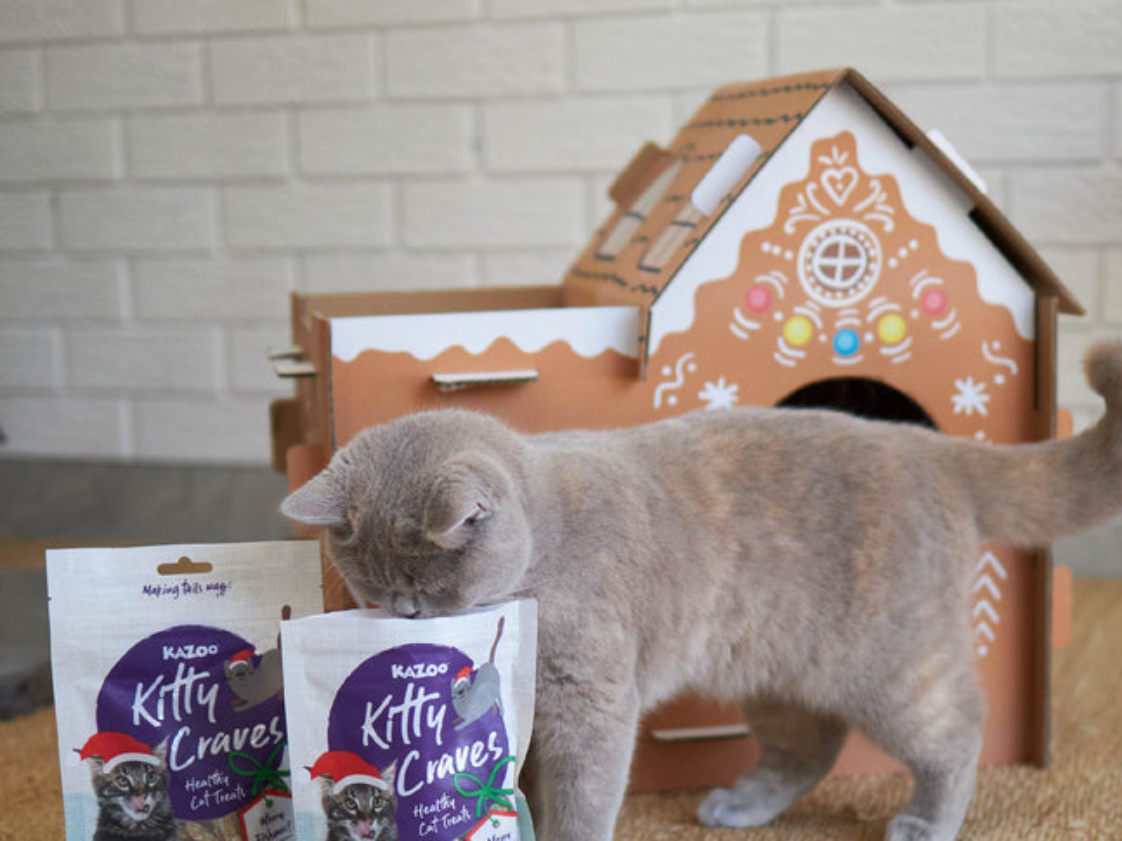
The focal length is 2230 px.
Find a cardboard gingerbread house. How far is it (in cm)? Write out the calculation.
Location: (746, 319)
Edges: (295, 299), (1051, 368)
Size in the image = √((1051 − 295)² + (368 − 299)²) = 759 px
True size ≈ 50.1 cm
Depth = focal length × true size ÷ size in the image = 2230 × 50.1 ÷ 759 = 147.2 cm
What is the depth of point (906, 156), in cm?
146.3
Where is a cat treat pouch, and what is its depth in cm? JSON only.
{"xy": [176, 739], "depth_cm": 122.5}
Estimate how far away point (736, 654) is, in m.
1.354
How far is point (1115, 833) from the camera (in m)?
1.404
